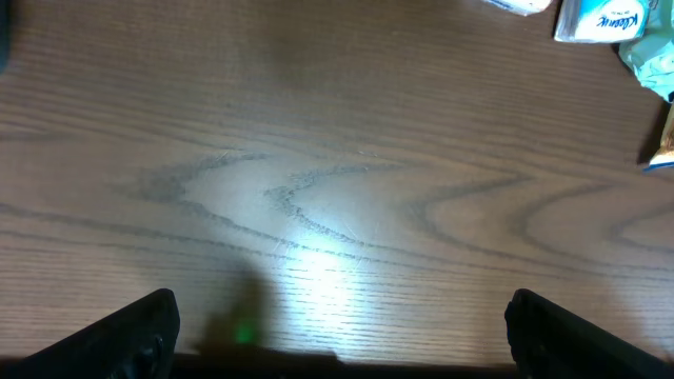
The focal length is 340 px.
- sideways move to the packet at pixel x=595, y=21: 6.9 inches to the right
- TCP advance needed to reach the packet at pixel x=595, y=21: 7.4 inches
- gripper-frame vertical shift to the packet at pixel x=595, y=21: 2.9 inches up
